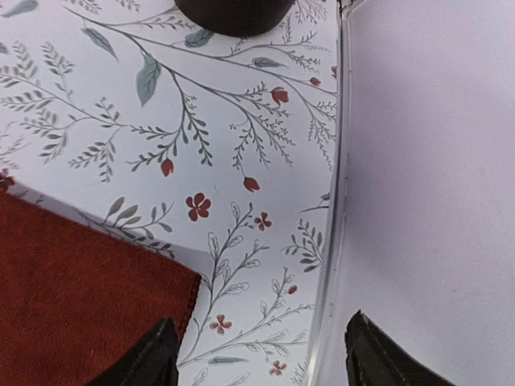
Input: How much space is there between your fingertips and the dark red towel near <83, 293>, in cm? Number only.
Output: 10.6
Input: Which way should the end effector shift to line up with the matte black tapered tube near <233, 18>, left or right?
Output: left
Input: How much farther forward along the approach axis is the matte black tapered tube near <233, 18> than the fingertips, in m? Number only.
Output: 0.139
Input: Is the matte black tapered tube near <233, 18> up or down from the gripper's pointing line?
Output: up
